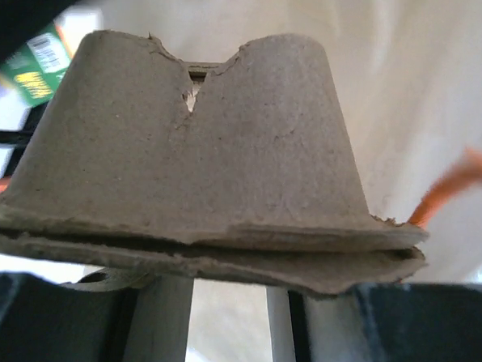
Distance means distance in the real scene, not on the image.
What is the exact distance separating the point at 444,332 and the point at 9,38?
3.45 inches

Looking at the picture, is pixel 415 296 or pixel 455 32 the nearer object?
pixel 415 296

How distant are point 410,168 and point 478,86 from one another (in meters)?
0.132

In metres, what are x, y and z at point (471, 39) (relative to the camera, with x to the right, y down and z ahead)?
(0.205, -0.125, 0.276)

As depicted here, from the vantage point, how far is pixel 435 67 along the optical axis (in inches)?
12.18

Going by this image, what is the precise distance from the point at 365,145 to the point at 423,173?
0.081 meters

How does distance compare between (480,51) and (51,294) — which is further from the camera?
(480,51)

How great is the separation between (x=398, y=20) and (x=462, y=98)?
0.100 m

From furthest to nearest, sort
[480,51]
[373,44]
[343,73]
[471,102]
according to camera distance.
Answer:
[343,73]
[373,44]
[471,102]
[480,51]

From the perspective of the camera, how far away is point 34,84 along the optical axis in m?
0.332

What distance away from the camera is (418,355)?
0.029 metres

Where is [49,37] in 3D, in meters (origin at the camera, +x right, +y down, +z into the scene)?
(-0.193, -0.145, 0.319)

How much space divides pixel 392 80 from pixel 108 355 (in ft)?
1.264

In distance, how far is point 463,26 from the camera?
0.899 feet

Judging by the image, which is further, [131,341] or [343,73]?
[343,73]

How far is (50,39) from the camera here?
1.050 ft

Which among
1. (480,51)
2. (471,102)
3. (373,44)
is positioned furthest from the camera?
(373,44)

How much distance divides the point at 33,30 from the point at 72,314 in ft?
0.204

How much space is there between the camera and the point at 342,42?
36.3cm

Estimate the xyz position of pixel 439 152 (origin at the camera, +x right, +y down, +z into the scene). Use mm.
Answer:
(229, -33, 360)

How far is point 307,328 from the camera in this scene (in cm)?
3.1

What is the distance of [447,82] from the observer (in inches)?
12.21

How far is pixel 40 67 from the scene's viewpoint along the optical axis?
1.073ft
